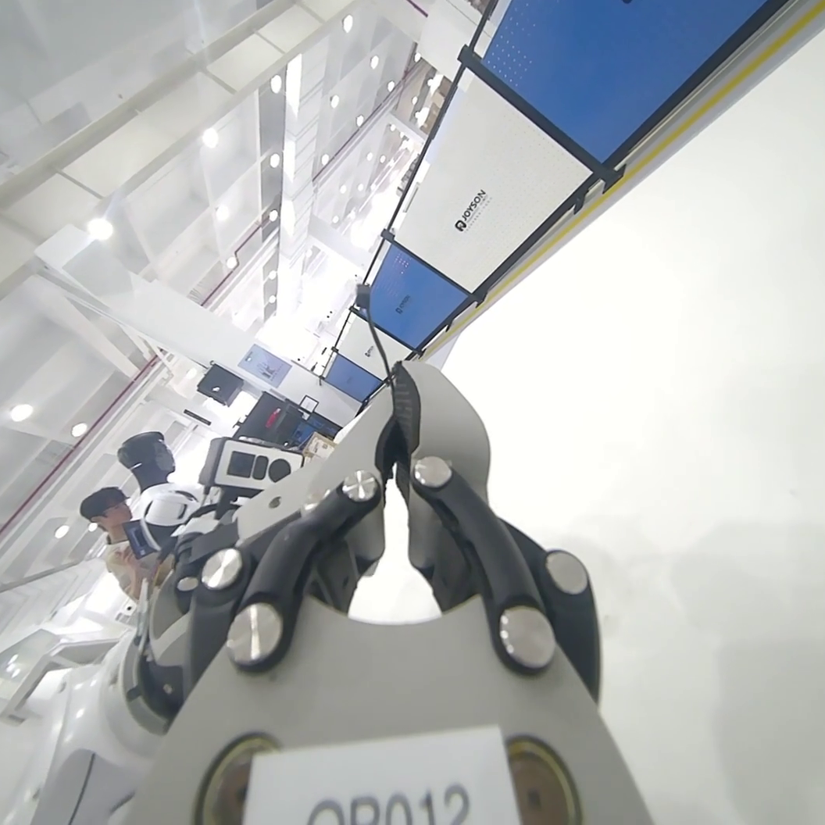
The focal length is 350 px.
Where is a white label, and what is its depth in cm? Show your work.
Location: (375, 781)
Opposite edges: (249, 775), (509, 775)
Size in the image = 509 - 249 = 260 px
Real size ≈ 3.4 cm
Depth = focal length · real size / size in the image = 350 · 3.4 / 260 = 4.6 cm
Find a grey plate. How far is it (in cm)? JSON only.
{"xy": [383, 694], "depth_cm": 5.4}
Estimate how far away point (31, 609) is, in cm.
415.2
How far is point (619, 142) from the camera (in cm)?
165.8
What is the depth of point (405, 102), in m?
5.448
